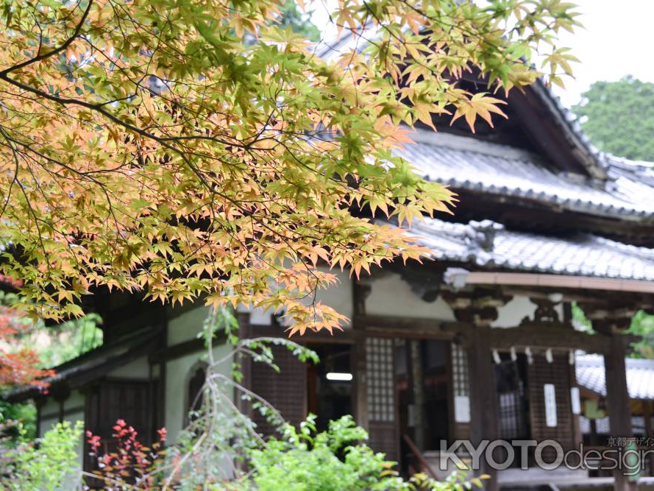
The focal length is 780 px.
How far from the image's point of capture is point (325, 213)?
314 centimetres

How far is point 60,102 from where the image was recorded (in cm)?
297

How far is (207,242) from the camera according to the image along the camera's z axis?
3.52m

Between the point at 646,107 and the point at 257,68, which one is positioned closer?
the point at 257,68

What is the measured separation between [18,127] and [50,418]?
10405 mm

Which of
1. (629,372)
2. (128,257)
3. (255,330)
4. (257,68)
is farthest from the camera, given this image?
(629,372)

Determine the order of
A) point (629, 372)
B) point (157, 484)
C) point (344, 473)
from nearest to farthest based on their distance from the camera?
point (344, 473) < point (157, 484) < point (629, 372)

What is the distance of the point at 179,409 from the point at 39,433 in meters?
4.98

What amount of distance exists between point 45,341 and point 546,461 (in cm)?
2281

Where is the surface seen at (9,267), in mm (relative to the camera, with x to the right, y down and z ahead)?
(-1503, 104, 3638)

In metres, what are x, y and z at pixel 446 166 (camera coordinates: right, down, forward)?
(1.61, -1.06, 10.51)

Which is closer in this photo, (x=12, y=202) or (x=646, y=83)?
(x=12, y=202)

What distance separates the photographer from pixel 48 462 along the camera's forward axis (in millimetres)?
7121

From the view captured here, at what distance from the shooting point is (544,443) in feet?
34.6

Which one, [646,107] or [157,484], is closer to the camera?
[157,484]

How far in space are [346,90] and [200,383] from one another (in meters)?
7.15

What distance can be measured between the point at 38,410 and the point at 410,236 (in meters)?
11.8

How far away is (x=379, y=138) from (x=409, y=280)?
18.4 feet

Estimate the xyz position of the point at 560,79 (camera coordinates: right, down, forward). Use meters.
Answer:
(0.77, -0.54, 2.56)

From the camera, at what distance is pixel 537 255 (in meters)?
8.73

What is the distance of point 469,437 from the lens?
9891 millimetres

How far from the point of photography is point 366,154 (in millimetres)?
2965

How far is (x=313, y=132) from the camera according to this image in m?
2.92
